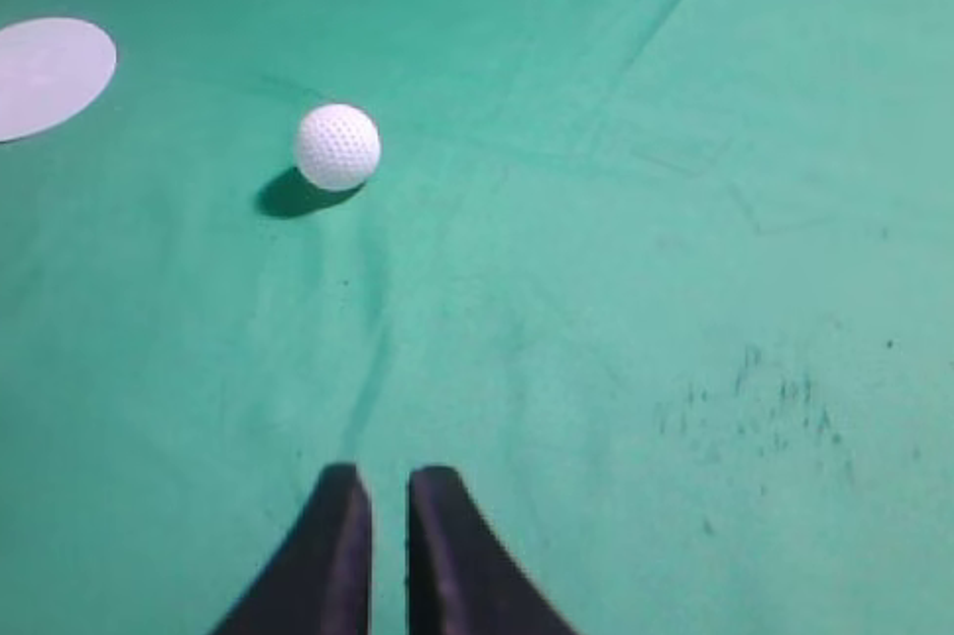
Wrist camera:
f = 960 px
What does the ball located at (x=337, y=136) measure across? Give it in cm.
The real width of the ball located at (x=337, y=136) is roughly 3.9 cm.
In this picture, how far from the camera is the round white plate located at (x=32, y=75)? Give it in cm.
The distance from the camera to the round white plate located at (x=32, y=75) is 62.0 cm.
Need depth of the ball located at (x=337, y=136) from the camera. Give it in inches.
The ball located at (x=337, y=136) appears at a camera distance of 17.3 in.
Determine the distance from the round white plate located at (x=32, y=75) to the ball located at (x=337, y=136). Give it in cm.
The vector from the round white plate located at (x=32, y=75) to the ball located at (x=337, y=136) has a length of 27.9 cm.
